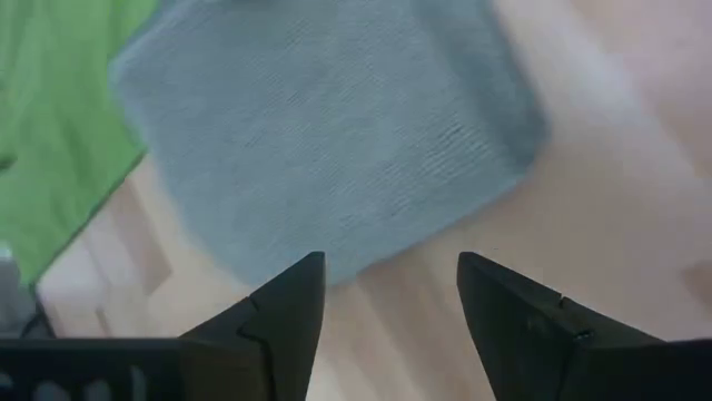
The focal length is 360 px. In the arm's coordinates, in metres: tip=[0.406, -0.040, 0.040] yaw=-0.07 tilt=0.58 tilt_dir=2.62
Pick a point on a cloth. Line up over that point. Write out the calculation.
Cloth: at (335, 116)
Where the gripper would land: (443, 233)
Offset right in the picture ≈ -0.049 m
Offset up in the picture ≈ 0.051 m
Picture right, in the arm's axes = (cos(yaw), sin(yaw)) = (cos(-0.07), sin(-0.07)) = (0.998, -0.070)
Picture up, in the arm's axes = (-sin(yaw), cos(yaw)) = (0.070, 0.998)
Move = offset right × picture right + offset up × picture up = -0.049 × (0.998, -0.070) + 0.051 × (0.070, 0.998) = (-0.045, 0.054) m
Target = tip + move = (0.406, -0.040) + (-0.045, 0.054) = (0.361, 0.014) m
Length of the move = √((-0.045)² + 0.054²) = 0.070 m
Lined up already (within 0.02 m)? 0.070 ≥ 0.02, so no
